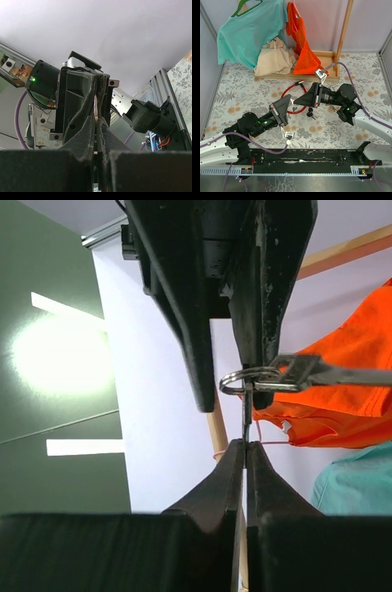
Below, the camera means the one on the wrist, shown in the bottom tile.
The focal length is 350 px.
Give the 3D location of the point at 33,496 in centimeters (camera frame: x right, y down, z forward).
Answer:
(-51.6, 32.3, 121.7)

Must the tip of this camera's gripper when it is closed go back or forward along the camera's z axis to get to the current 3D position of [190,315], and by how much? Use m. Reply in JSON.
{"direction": "back", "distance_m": 0.033}

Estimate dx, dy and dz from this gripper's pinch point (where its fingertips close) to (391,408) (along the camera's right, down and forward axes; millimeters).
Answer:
(268, -2, 335)

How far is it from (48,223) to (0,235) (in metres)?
0.224

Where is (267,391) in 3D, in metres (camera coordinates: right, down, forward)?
(0.025, -0.002, 0.117)

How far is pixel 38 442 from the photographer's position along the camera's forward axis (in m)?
1.210

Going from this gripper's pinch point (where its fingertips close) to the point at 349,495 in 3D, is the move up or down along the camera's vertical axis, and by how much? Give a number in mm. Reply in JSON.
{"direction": "down", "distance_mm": 161}

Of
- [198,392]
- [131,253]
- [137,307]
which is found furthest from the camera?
[137,307]

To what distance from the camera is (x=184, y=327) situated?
4.53 inches

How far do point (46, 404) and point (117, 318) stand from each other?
402 mm

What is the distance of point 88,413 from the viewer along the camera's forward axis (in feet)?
3.640

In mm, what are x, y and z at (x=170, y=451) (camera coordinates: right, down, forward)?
(-61, 141, 908)

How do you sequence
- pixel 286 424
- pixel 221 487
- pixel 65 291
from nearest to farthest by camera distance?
1. pixel 221 487
2. pixel 286 424
3. pixel 65 291

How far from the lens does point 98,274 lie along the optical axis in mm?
1035

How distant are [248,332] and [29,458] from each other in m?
1.253

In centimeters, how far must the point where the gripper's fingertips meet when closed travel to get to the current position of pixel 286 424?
40.3

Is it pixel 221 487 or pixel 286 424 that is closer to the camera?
pixel 221 487

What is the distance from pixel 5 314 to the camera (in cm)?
130.3

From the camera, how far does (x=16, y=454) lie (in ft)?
4.127

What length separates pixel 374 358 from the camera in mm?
289

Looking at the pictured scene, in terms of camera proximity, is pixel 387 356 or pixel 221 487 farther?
pixel 387 356

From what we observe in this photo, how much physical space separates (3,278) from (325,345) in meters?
1.293

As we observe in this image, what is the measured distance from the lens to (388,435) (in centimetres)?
55.5

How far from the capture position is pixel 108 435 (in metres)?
1.068

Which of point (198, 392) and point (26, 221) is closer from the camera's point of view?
point (198, 392)

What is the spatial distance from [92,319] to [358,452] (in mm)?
842

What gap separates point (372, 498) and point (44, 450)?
1000mm
